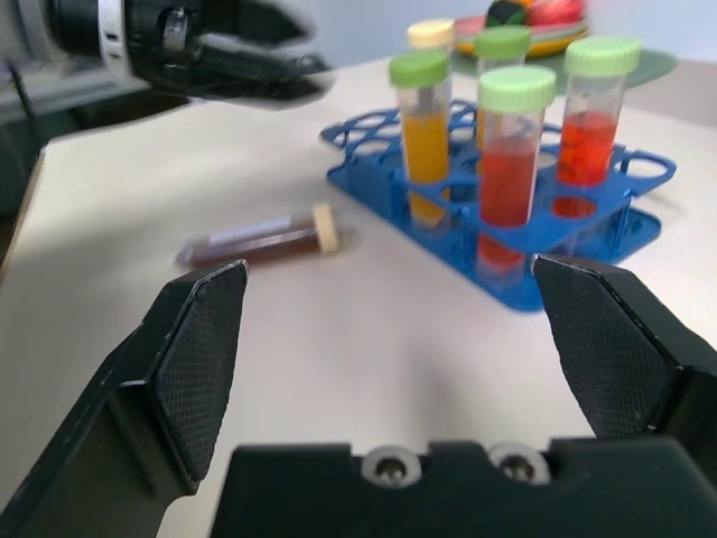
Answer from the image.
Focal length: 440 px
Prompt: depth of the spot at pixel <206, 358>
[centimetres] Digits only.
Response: 7.6

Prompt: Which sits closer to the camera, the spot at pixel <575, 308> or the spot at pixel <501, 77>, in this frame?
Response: spot at pixel <575, 308>

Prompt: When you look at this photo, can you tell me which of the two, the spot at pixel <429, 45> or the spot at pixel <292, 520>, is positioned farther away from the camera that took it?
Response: spot at pixel <429, 45>

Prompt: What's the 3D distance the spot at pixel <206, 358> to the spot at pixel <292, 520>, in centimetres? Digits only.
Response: 4.1

